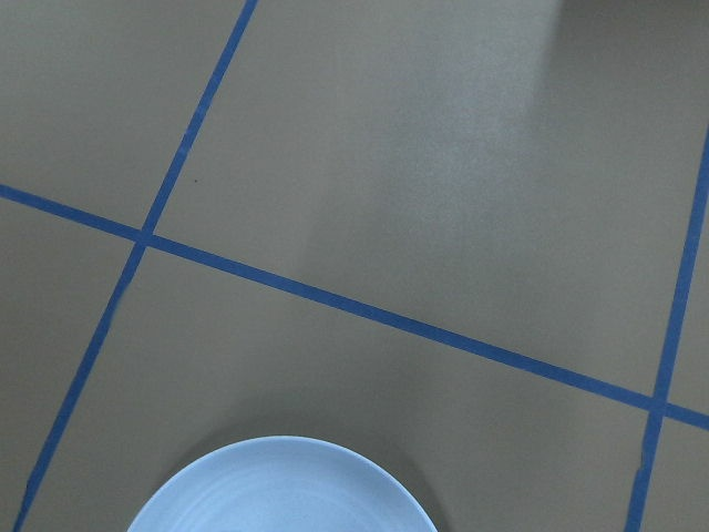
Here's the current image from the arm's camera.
The distance from the camera to the spot at pixel column 245, row 202 is 40.8cm.
Measured from the camera, the spot at pixel column 424, row 386 is 37.2cm away.
For the spot at pixel column 505, row 124 versus the spot at pixel column 184, row 472, closer to the camera is the spot at pixel column 184, row 472.
The depth of the spot at pixel column 678, row 304 is 37.9cm.
Between the spot at pixel column 489, row 288 and the spot at pixel column 678, row 304, the distance is 13.9cm.
